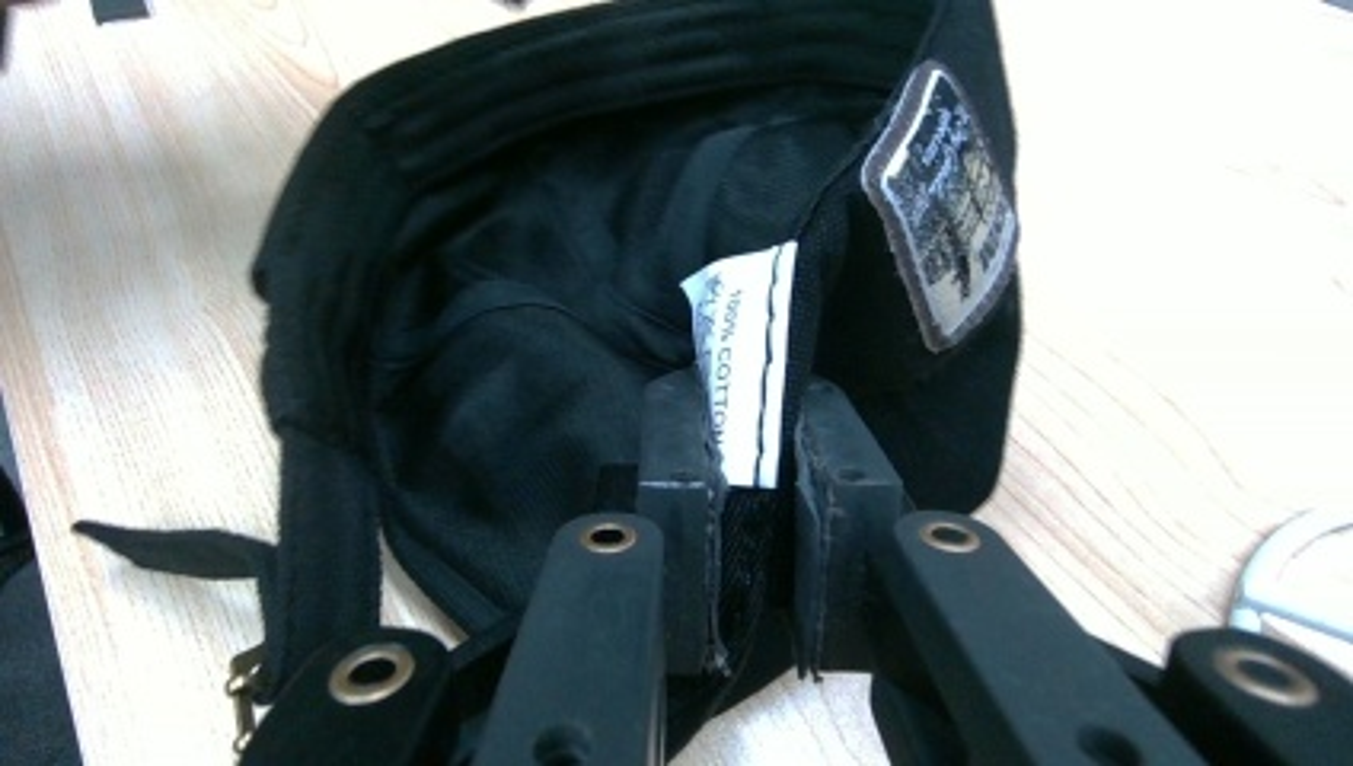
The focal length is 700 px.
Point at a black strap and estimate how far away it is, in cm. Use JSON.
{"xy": [311, 540], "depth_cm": 14.0}
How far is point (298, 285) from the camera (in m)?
0.185
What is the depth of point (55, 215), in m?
0.224
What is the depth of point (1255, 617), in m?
0.156
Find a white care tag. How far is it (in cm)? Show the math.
Location: (748, 362)
Edge pixels: (723, 482), (739, 256)
Span in the image = sqrt((739 - 723)^2 + (482 - 256)^2) = 227 px
Physical span: about 3.1 cm
Distance from the camera = focal length * physical span / span in the image = 700 * 3.1 / 227 = 9.6 cm
